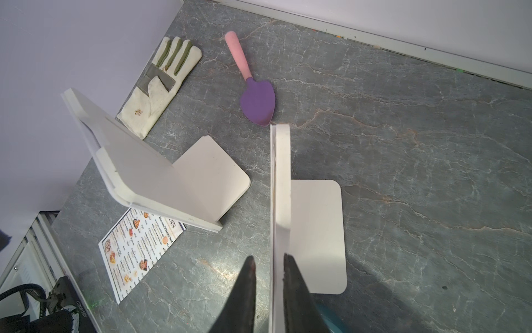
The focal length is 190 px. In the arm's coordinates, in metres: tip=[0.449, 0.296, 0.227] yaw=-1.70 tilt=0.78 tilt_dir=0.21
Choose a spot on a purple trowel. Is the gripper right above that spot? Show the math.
Purple trowel: at (257, 100)
Going straight down, the gripper lands at: (269, 267)
Gap right in the image ~ -0.088 m
Gap up in the image ~ 0.227 m
Image right, in the arm's axes = (cos(yaw), sin(yaw)) = (cos(-1.70), sin(-1.70)) = (-0.129, -0.992)
Image up, in the arm's axes = (-sin(yaw), cos(yaw)) = (0.992, -0.129)
Move = gap right * image right + gap up * image up = -0.088 * (-0.129, -0.992) + 0.227 * (0.992, -0.129) = (0.237, 0.058) m
Goal = tip + move = (0.449, 0.296) + (0.237, 0.058) = (0.686, 0.354) m
Length of the move = sqrt(0.237**2 + 0.058**2) = 0.244 m
Lined up (within 0.02 m)? 0.244 >= 0.02, so no
